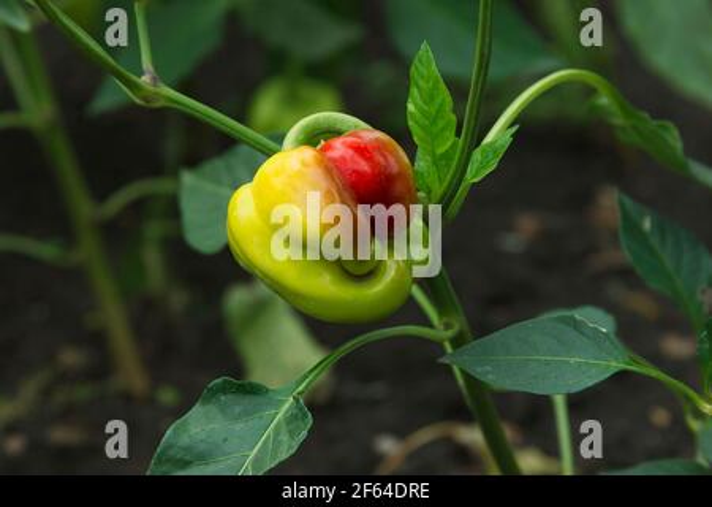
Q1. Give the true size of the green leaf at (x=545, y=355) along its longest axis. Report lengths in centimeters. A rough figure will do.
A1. 7 cm

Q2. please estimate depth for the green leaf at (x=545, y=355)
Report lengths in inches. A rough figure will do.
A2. 29 in

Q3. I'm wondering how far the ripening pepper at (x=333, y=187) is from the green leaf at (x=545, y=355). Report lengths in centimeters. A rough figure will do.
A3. 11 cm

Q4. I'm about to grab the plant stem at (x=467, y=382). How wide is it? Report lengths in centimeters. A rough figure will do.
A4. 1 cm

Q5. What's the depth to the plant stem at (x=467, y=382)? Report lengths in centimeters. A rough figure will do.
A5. 79 cm

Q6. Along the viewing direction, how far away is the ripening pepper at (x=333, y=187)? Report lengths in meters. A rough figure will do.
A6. 0.69 m

